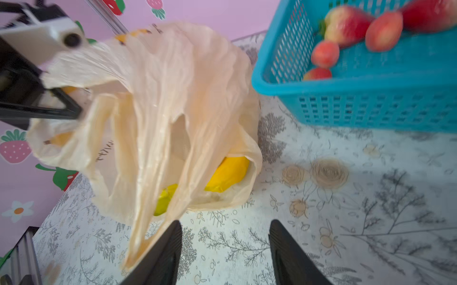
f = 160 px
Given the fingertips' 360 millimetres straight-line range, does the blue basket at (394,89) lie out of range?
no
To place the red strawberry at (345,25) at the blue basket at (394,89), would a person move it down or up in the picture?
down
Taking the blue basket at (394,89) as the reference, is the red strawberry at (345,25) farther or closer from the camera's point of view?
farther
